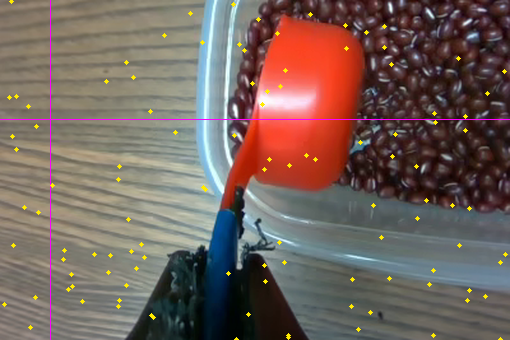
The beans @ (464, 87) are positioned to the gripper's right.
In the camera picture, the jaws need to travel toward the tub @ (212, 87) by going up.
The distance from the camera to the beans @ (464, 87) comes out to 0.162 m.
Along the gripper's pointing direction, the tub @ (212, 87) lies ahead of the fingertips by 0.061 m.
